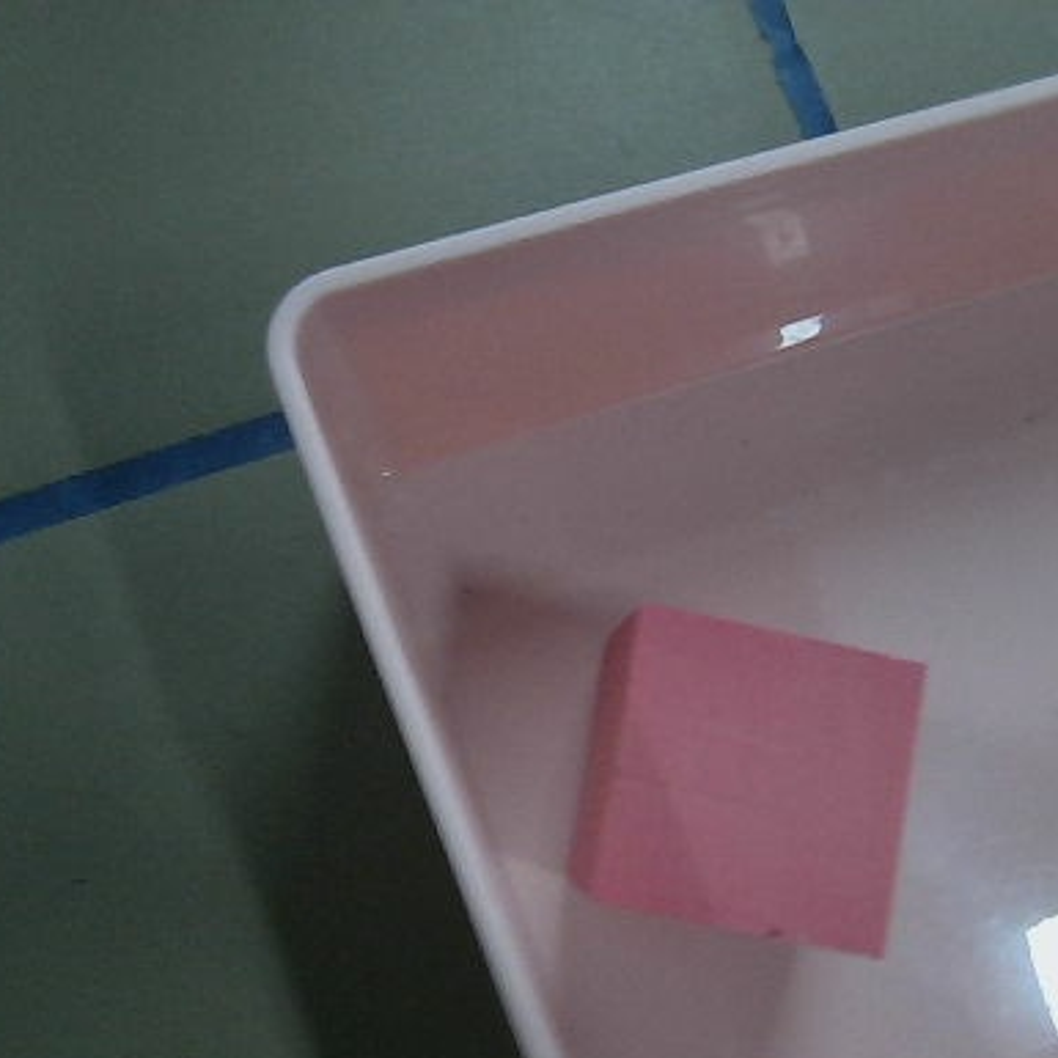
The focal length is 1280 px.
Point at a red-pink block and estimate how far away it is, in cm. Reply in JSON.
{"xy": [751, 748], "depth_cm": 26.3}
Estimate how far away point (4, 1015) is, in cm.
29.9
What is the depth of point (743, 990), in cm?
31.5
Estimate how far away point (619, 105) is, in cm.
34.1
